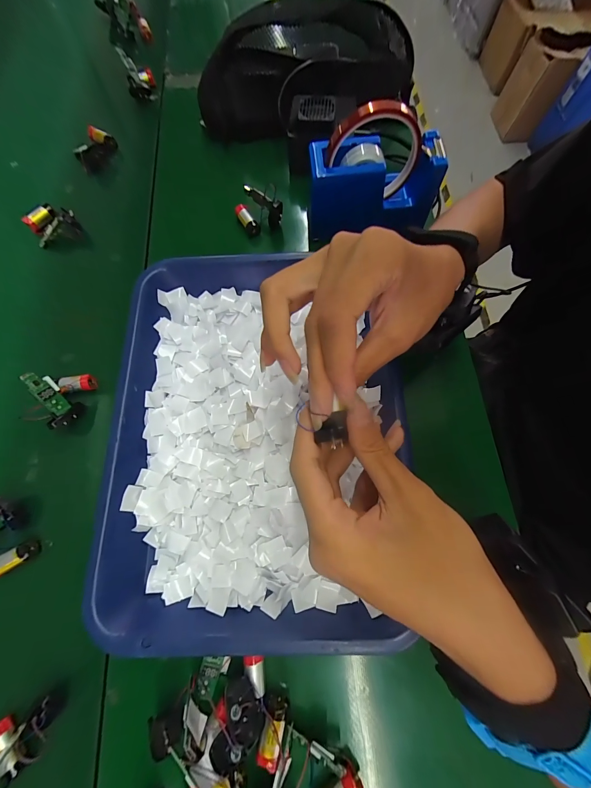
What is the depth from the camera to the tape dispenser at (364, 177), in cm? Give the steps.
Opposite edges: (379, 99), (380, 227)
Actual span across the view ≈ 12.6 cm
Span in the image = √((380 − 379)² + (227 − 99)²) = 128 px
Focal length ≈ 300 px
Depth = focal length × actual span / span in the image = 300 × 12.6 / 128 = 29.5 cm
